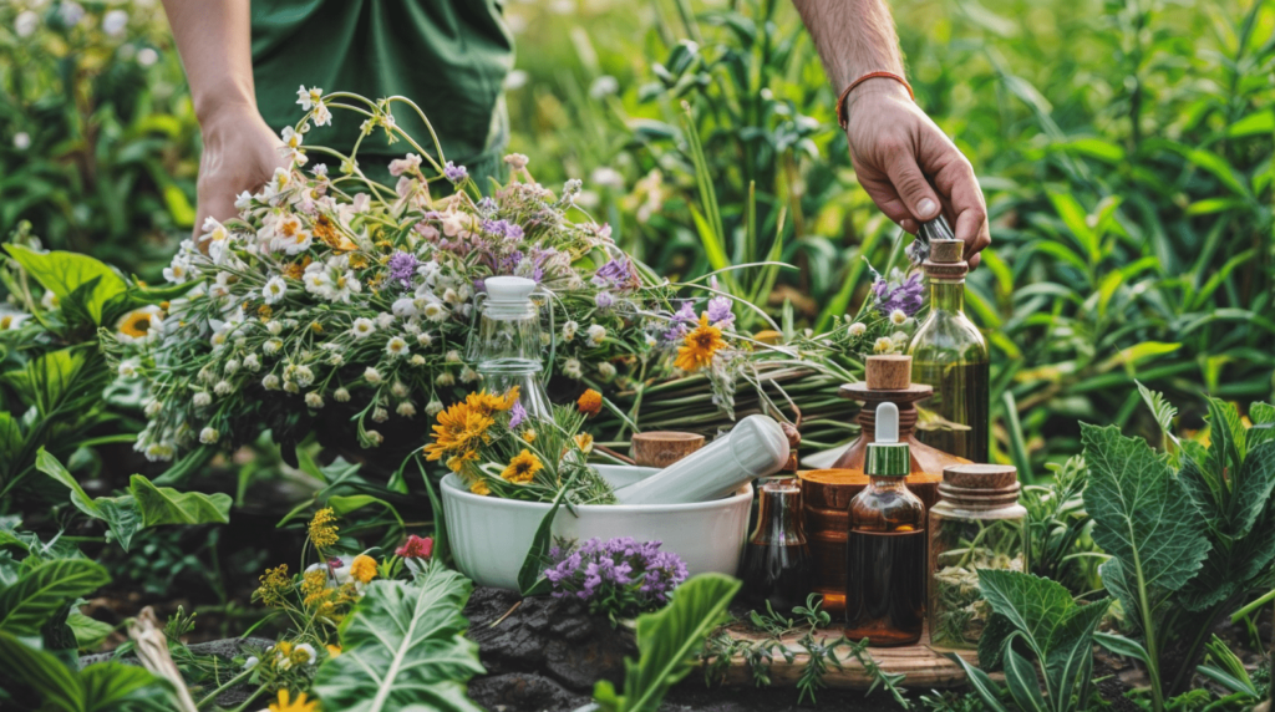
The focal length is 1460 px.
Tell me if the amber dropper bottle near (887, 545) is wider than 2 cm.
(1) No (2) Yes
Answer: (2)
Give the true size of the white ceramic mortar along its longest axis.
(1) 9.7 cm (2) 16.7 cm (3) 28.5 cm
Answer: (2)
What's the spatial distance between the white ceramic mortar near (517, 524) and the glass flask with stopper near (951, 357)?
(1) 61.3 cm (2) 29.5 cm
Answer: (2)
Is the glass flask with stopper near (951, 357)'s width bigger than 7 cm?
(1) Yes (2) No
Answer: (2)
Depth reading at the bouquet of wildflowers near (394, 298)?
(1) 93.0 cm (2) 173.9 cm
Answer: (1)
